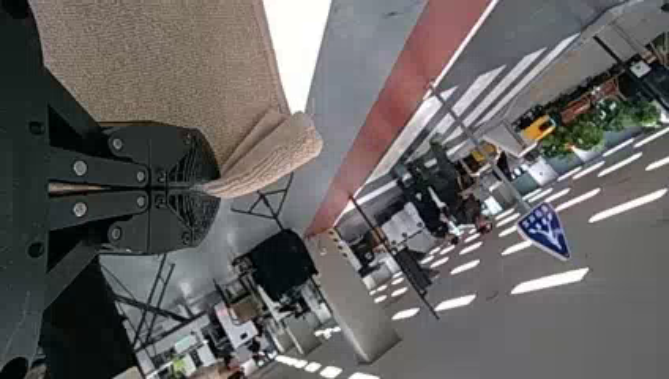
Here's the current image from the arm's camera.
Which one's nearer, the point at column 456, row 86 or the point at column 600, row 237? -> The point at column 456, row 86
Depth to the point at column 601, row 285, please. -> 3.80 meters
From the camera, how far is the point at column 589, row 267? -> 4.43 meters
